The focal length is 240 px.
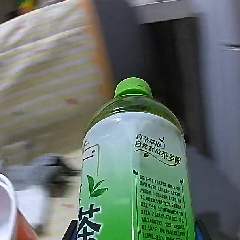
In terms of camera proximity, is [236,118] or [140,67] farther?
[236,118]

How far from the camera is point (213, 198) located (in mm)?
299

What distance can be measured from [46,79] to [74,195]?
10.23 inches

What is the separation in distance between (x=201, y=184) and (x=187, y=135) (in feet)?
1.547

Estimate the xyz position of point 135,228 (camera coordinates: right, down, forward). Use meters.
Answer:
(0.006, 0.042, 0.087)

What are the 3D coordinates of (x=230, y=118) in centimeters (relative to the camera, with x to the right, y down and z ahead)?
(30.3, -1.2, 63.2)

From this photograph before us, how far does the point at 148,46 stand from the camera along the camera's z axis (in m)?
0.538

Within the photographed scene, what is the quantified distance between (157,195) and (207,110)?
2.346ft

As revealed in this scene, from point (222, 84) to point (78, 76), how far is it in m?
0.380

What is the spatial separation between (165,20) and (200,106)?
321 mm

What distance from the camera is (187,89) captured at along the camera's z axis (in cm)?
71.1

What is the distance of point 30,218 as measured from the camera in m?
0.355

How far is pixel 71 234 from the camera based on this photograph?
9.8 centimetres

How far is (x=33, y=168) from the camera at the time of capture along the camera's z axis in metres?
0.444

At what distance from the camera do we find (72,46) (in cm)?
51.3

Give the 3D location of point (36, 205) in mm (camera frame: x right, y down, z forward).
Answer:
(-148, 143, 388)

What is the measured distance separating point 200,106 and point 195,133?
10.3 cm

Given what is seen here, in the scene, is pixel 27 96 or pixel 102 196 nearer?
pixel 102 196

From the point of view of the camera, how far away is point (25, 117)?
20.30 inches

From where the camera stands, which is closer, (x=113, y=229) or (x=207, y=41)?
(x=113, y=229)

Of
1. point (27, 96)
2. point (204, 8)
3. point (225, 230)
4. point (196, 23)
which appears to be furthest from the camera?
point (196, 23)

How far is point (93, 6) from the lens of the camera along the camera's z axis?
1.699 feet

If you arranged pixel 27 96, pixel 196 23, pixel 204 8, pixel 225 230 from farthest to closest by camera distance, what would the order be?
1. pixel 196 23
2. pixel 204 8
3. pixel 27 96
4. pixel 225 230
